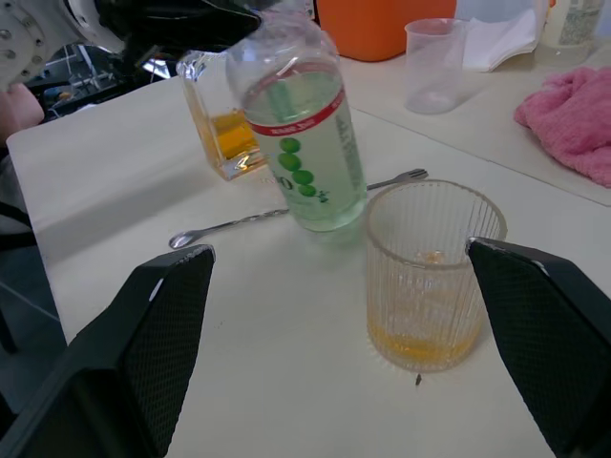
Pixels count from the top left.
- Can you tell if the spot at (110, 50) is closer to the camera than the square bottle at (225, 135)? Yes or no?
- Yes
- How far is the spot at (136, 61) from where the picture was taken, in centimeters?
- The camera is 20.2 cm from the spot at (136, 61).
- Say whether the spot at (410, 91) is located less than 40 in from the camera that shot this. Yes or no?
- Yes
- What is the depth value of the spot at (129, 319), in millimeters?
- It's 62 mm away.
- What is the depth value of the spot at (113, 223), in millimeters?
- Around 368 mm.
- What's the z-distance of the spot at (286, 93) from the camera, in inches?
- About 8.0 in.
